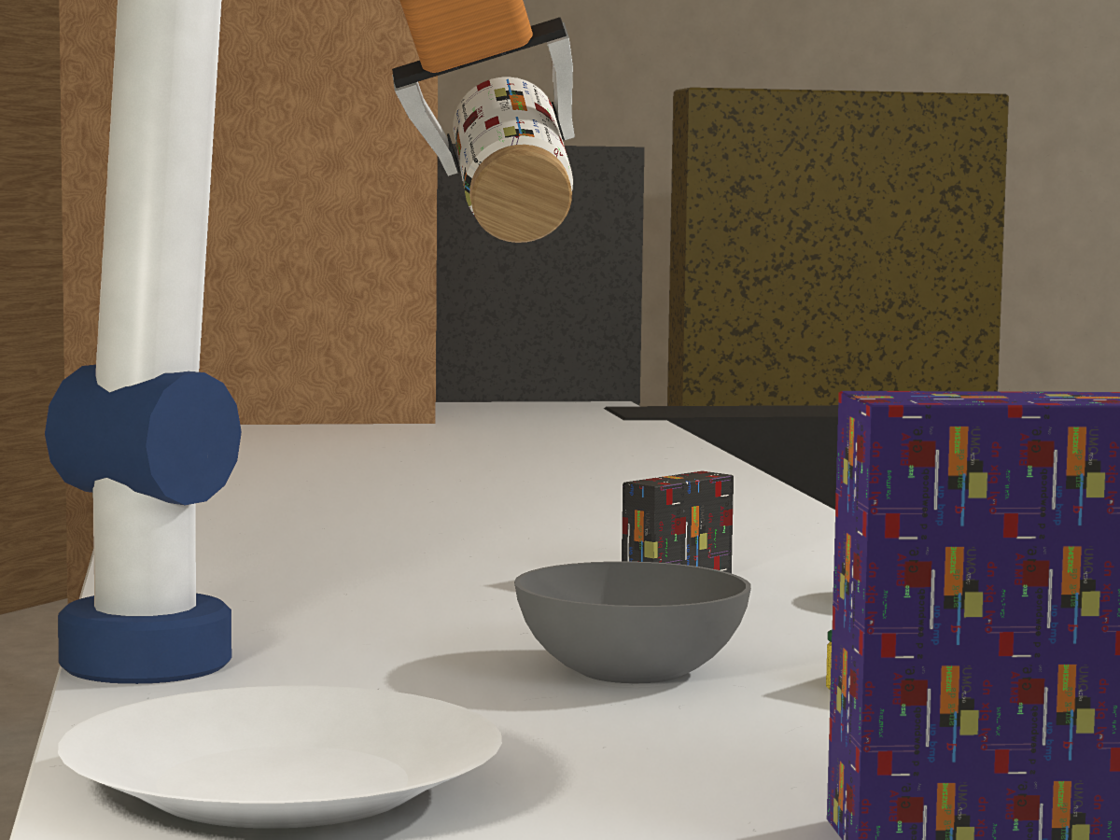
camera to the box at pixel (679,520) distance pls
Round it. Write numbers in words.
five feet
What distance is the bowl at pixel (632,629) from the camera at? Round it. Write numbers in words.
four feet
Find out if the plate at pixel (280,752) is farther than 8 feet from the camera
no
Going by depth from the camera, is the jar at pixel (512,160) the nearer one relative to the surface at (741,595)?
no
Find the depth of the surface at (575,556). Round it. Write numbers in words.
five feet
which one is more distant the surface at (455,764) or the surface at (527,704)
the surface at (527,704)
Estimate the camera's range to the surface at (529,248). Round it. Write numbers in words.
nine feet
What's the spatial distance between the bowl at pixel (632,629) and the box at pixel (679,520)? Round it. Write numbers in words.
one foot
